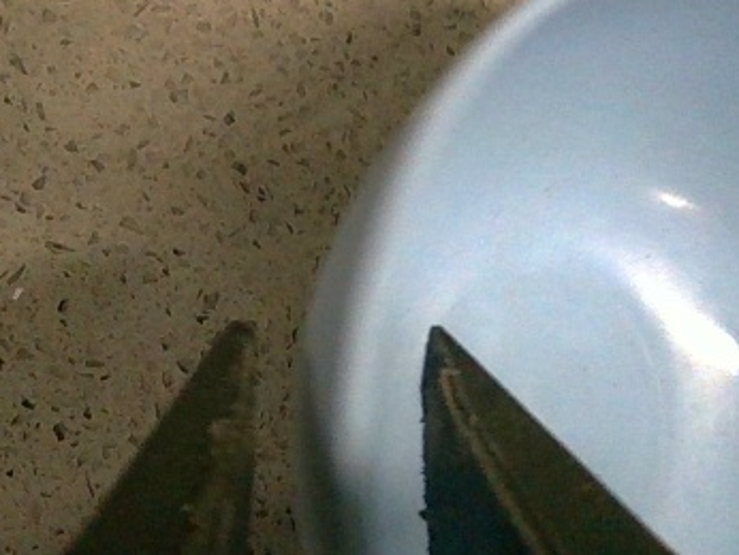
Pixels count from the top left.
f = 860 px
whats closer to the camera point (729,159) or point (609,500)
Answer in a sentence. That's point (609,500).
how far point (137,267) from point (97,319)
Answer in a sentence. They're about 0.4 inches apart.
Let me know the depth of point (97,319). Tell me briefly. Around 5.4 inches.
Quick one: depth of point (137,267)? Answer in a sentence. It's 5.5 inches away.
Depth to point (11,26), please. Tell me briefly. About 5.2 inches.
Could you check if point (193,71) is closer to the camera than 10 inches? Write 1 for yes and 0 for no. 1
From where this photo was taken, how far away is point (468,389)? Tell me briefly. Around 3.4 inches.
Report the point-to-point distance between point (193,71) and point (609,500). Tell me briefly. 4.1 inches
